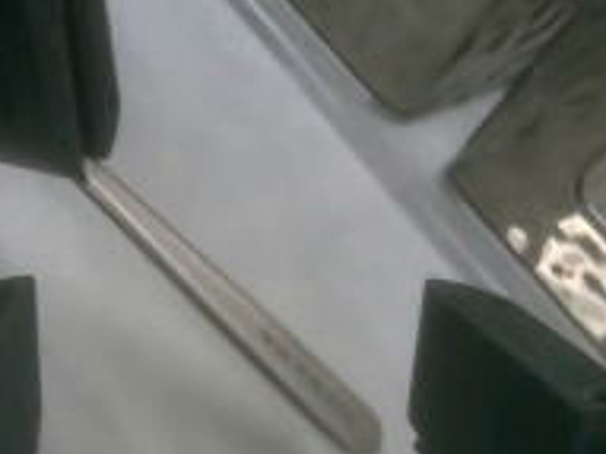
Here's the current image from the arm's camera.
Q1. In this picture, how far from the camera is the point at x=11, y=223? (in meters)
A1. I'd say 0.176 m.

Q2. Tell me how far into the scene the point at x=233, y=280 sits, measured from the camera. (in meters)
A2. That's 0.192 m.

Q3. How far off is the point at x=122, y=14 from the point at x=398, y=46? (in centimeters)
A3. It's about 9.5 cm.

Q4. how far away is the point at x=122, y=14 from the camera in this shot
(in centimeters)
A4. Approximately 24.1 cm.

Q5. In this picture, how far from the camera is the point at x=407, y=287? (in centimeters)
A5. Maybe 21.6 cm.

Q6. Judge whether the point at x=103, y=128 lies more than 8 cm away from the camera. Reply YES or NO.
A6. YES.

